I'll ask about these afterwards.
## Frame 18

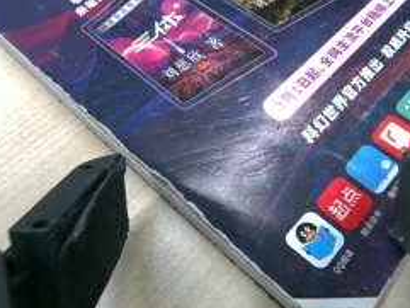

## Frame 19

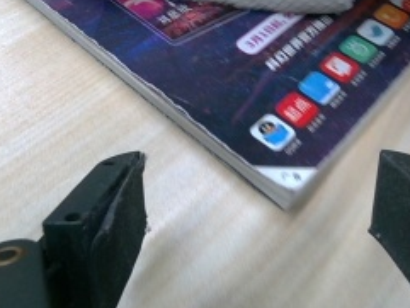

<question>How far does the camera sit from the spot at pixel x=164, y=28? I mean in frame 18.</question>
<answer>Around 14.2 cm</answer>
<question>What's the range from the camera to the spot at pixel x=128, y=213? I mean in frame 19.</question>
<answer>Around 8.5 cm</answer>
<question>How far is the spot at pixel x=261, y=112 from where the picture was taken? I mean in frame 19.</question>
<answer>Around 13.5 cm</answer>
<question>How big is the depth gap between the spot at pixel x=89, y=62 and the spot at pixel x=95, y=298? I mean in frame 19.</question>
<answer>Around 9.0 cm</answer>
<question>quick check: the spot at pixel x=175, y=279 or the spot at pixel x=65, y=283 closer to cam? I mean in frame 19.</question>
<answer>The spot at pixel x=65, y=283</answer>
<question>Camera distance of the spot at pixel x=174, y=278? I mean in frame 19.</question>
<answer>Around 11.5 cm</answer>
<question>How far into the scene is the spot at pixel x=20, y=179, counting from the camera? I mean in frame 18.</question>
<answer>Around 12.1 cm</answer>
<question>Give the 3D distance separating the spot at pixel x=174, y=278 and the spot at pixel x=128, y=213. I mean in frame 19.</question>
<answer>Around 3.9 cm</answer>
